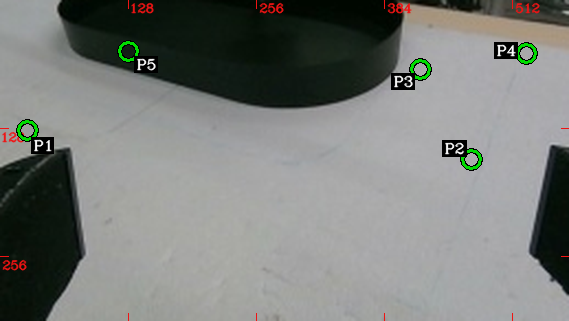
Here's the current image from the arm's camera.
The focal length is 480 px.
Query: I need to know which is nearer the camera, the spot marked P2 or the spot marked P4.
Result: The spot marked P2.
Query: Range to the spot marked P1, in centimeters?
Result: 29.6 cm.
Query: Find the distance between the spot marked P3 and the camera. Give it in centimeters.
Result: 33.4 cm.
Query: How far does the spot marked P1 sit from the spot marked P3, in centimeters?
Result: 26.5 cm.
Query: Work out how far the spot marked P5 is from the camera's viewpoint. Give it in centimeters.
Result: 34.1 cm.
